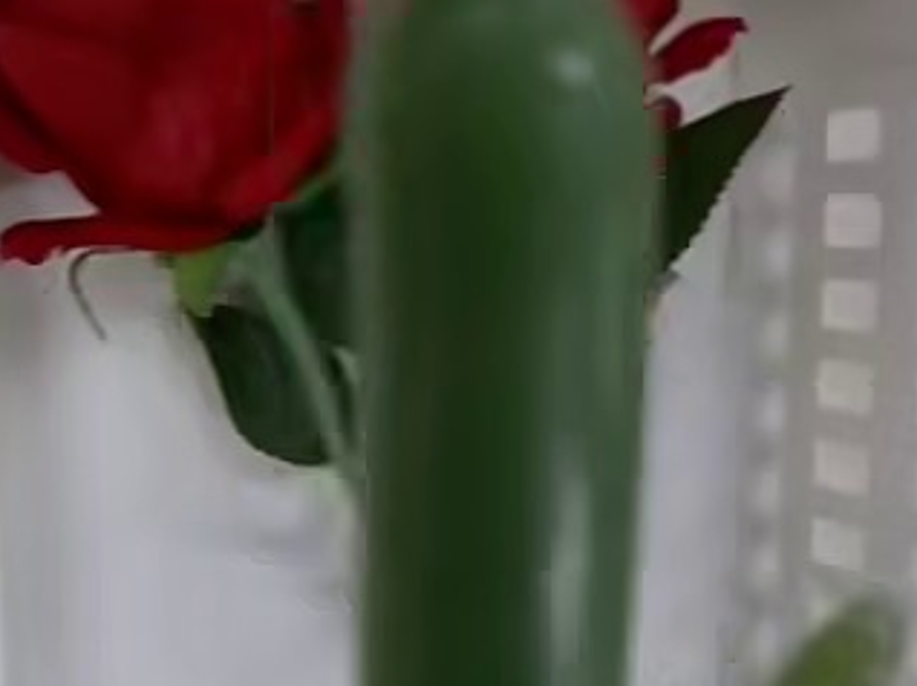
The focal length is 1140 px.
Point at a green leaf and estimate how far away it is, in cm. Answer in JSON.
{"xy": [699, 165], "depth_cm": 27.3}
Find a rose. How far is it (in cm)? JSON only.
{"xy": [174, 82], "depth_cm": 21.2}
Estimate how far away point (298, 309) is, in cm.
25.8
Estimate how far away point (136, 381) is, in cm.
28.0
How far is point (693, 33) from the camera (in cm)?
27.5
